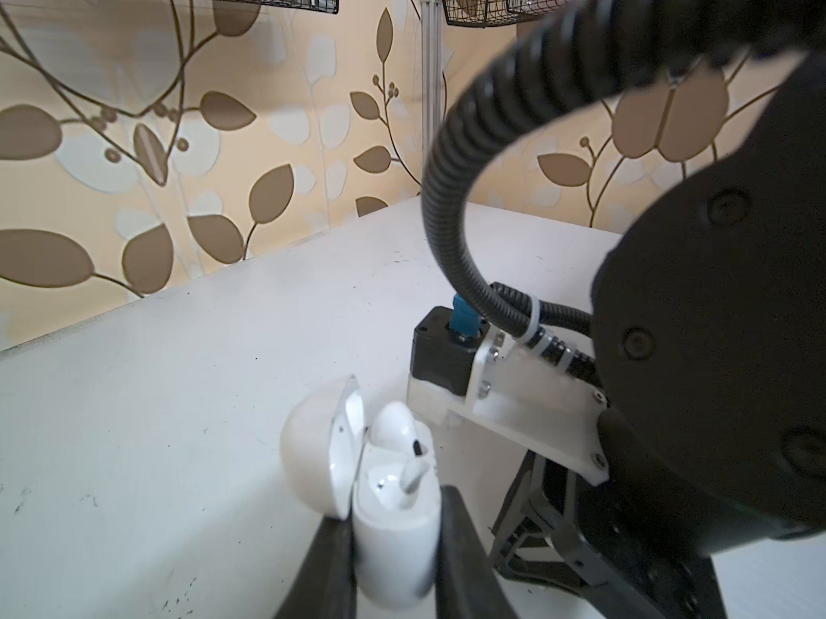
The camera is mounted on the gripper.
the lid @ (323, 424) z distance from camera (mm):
83
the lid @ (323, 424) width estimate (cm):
2.0
